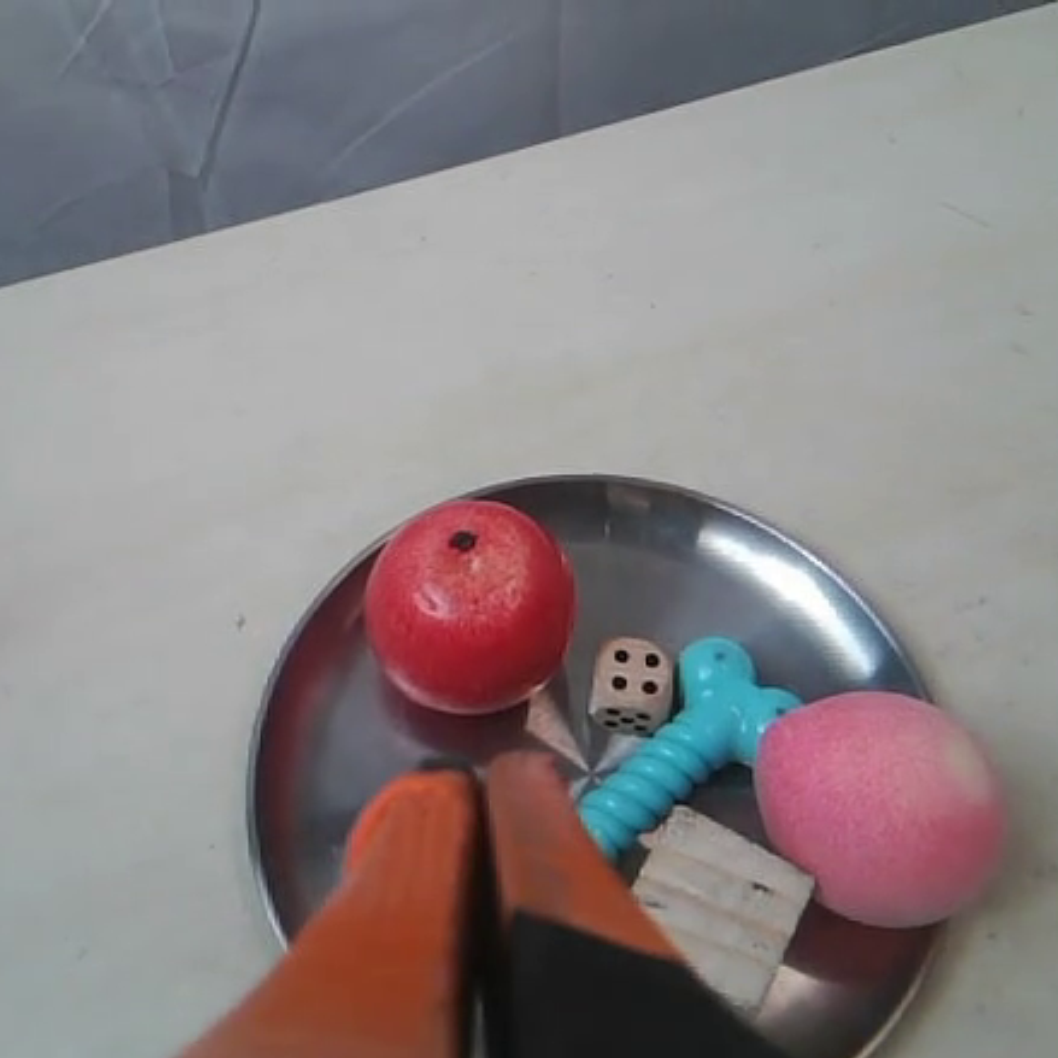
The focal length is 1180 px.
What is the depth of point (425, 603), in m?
0.430
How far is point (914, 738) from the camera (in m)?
0.385
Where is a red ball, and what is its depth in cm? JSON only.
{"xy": [466, 606], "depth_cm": 42.6}
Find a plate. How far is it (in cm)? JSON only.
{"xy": [770, 541], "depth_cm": 50.2}
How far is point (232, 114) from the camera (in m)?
0.771
